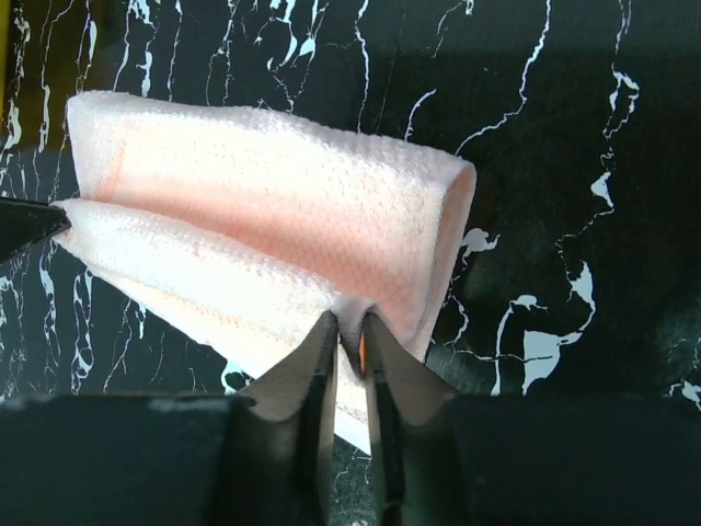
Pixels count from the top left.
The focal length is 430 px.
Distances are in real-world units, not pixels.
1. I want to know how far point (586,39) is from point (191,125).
17.0cm.
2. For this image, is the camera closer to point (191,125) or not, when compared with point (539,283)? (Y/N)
N.
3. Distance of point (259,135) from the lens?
18.4cm.
